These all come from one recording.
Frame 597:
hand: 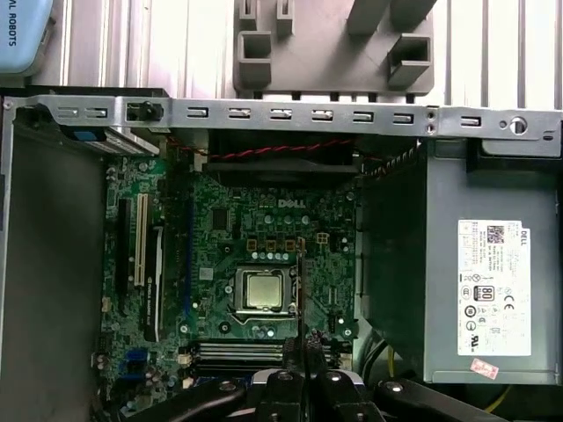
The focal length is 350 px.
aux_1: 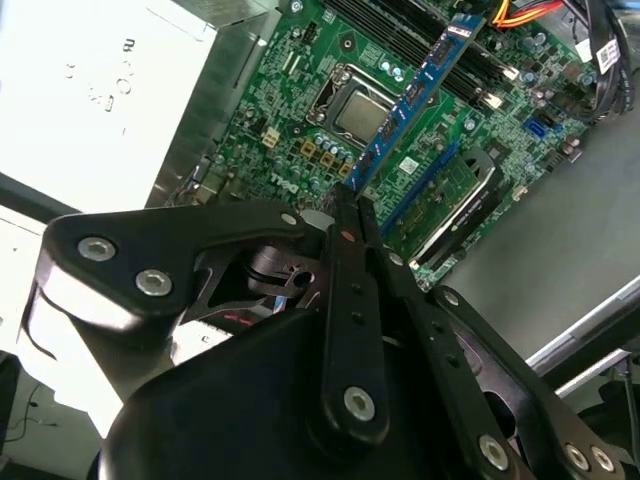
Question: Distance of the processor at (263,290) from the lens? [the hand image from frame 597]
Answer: Roughly 33.2 cm

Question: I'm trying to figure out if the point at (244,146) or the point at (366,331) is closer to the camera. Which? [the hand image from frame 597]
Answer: The point at (244,146)

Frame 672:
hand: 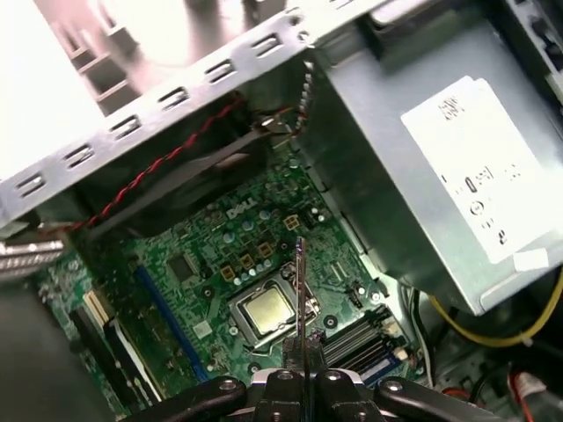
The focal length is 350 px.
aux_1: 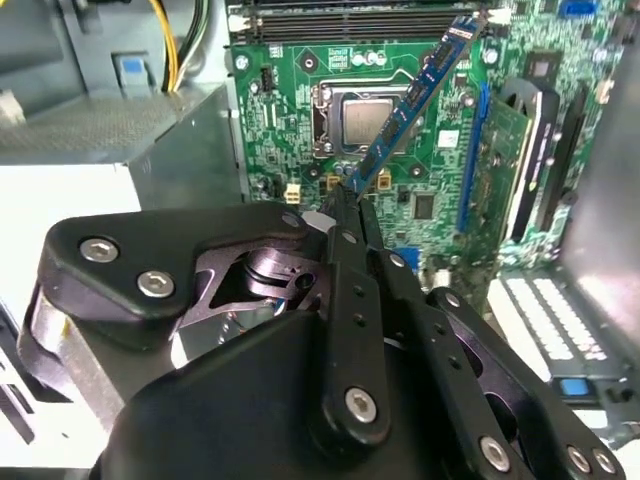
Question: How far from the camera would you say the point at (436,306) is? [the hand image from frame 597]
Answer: Roughly 19.8 cm

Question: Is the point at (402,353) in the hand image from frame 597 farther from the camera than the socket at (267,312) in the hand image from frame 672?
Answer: No

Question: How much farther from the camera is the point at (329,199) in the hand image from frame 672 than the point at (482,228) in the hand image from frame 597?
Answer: 10.5 cm

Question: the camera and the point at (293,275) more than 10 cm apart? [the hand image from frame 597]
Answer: Yes

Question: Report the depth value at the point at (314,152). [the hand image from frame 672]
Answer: Roughly 27.1 cm

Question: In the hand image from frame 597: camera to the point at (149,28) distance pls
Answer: Roughly 35.8 cm

